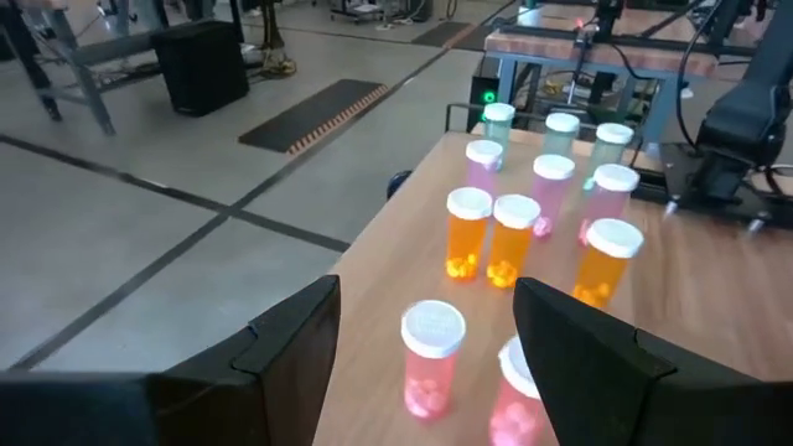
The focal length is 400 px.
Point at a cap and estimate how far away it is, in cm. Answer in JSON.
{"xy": [516, 209], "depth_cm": 23.6}
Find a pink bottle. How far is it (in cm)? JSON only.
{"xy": [434, 321], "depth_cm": 16.9}
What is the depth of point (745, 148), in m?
0.536
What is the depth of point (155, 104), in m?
3.073
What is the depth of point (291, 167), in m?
2.357
